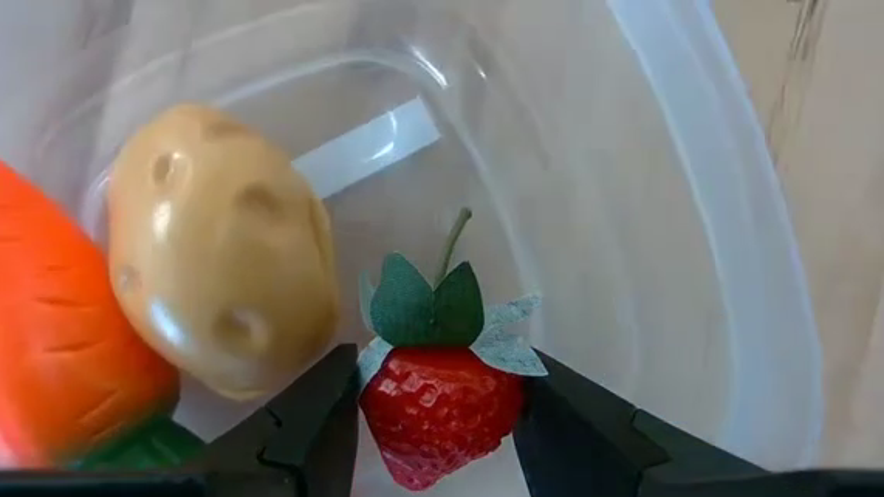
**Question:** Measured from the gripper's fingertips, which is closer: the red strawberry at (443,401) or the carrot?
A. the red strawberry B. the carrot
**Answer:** A.

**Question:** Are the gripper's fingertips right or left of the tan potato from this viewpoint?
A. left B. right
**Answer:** B.

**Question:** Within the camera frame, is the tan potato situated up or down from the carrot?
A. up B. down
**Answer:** A.

